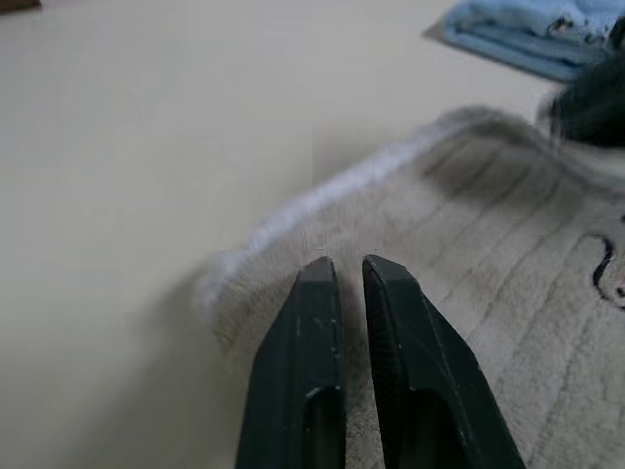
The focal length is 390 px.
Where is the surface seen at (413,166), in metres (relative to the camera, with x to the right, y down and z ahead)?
(0.041, -0.028, 0.156)

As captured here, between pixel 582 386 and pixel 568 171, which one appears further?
pixel 568 171

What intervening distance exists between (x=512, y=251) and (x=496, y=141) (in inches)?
2.60

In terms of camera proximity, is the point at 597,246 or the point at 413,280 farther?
the point at 597,246

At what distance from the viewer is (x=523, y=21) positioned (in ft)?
1.112

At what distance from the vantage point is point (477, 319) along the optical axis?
0.339 ft

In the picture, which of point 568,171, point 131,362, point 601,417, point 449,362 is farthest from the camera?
point 568,171

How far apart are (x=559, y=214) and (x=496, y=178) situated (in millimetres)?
26

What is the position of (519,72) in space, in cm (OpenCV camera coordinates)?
(18.9, -15.1, 35.0)

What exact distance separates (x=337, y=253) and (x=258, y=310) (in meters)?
0.028

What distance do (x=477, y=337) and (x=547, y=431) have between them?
2.5 cm

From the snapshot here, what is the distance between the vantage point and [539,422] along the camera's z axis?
8.4cm

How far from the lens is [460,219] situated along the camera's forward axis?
13.5cm

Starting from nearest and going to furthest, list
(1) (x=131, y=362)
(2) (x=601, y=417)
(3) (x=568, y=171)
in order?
(2) (x=601, y=417) < (1) (x=131, y=362) < (3) (x=568, y=171)

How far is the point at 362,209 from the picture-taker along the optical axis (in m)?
0.131

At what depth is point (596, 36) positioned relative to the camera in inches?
12.44

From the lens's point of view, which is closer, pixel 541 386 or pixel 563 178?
pixel 541 386

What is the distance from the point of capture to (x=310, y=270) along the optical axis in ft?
0.280

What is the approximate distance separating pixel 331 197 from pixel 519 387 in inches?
3.11

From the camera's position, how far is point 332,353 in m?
0.060

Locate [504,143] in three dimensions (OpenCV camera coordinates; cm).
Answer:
(8.3, -4.1, 16.6)

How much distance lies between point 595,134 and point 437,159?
5.5 centimetres

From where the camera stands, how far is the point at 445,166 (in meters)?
0.156
